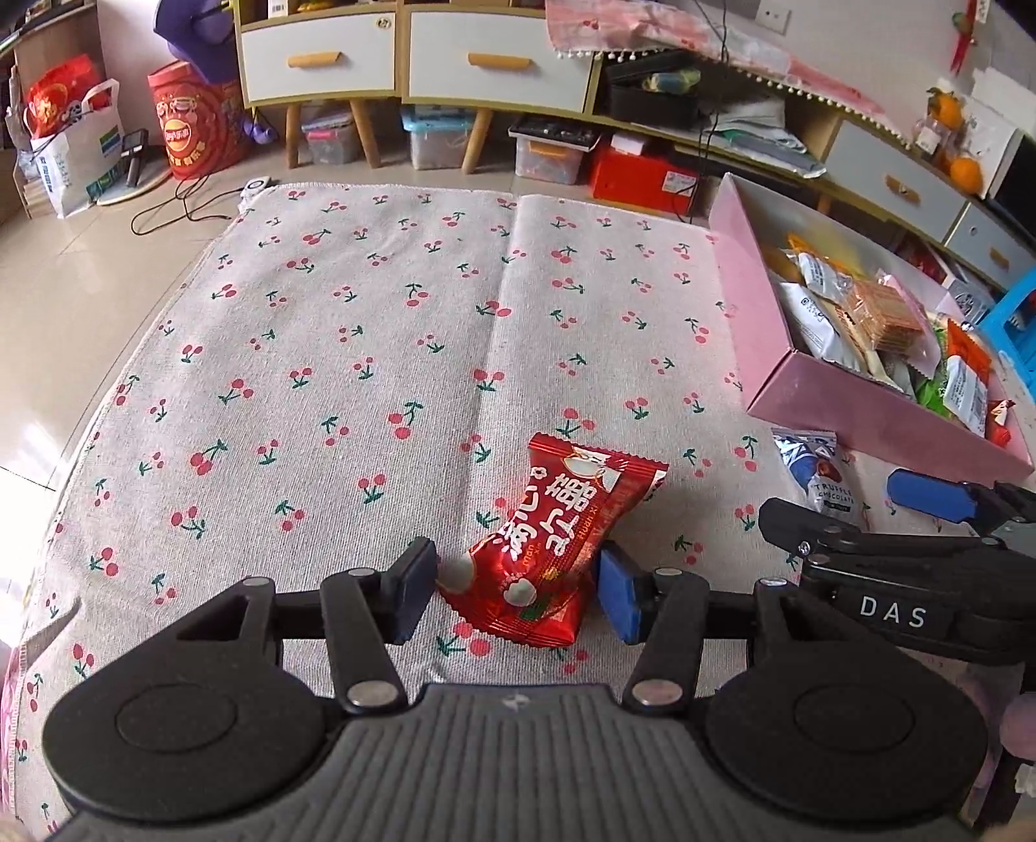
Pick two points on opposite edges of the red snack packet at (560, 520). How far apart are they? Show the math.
Actual size ≈ 6.7 cm
Edges: (497, 636), (600, 449)
Apparent size = √((600 - 497)² + (636 - 449)²) = 213 px
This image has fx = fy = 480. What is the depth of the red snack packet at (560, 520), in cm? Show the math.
Depth = focal length × actual size / apparent size = 480 × 6.7 / 213 = 15.1 cm
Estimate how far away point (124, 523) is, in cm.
14.5
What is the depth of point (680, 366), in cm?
22.1
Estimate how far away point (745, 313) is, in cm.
22.3
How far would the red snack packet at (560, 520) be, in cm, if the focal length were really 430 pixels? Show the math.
Depth = focal length × actual size / apparent size = 430 × 6.7 / 213 = 13.5 cm
